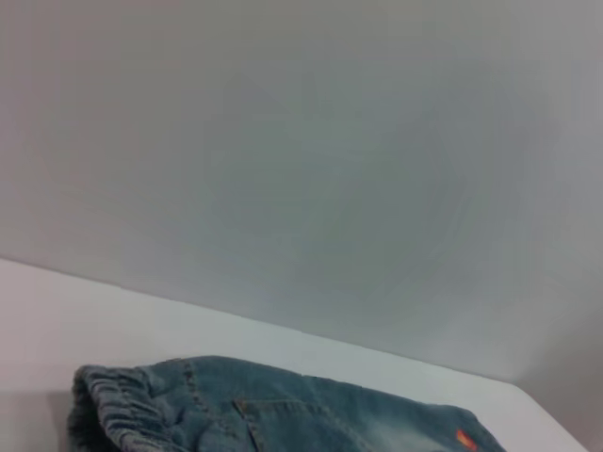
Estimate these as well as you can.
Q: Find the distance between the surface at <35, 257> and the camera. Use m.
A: That's 0.413 m.
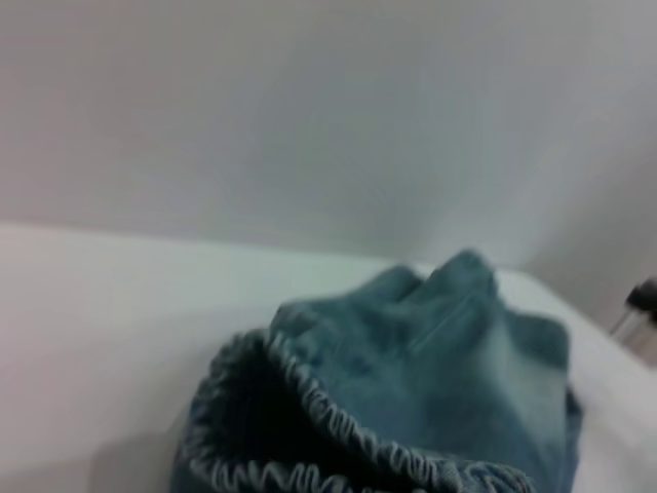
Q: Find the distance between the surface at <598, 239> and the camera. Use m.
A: That's 0.956 m.
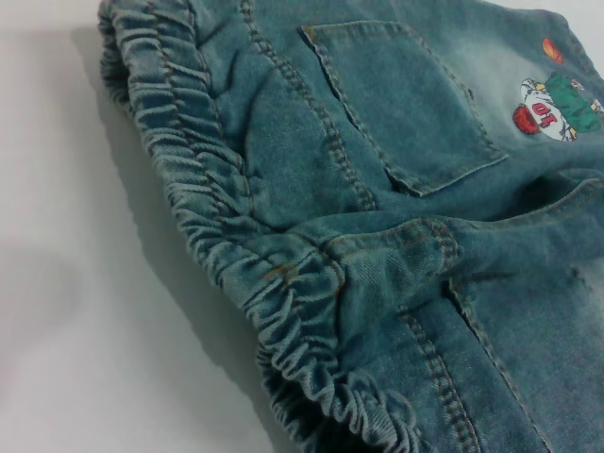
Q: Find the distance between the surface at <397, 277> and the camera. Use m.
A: That's 0.198 m.
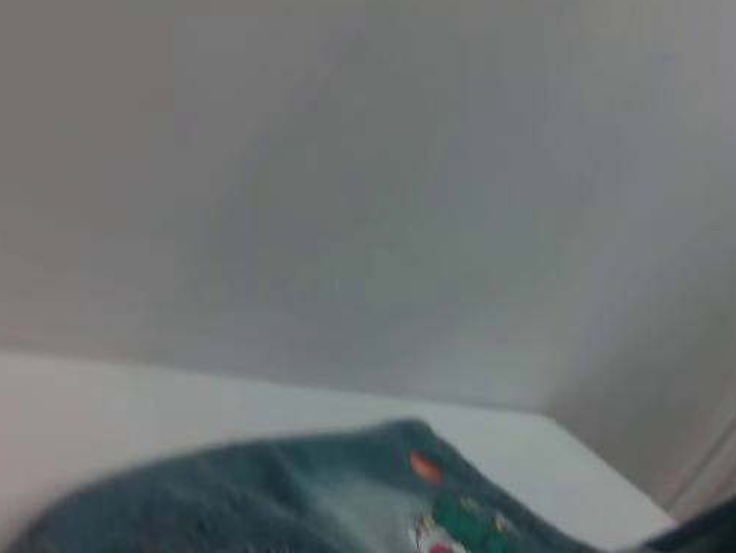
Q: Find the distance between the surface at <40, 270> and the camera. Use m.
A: That's 0.439 m.
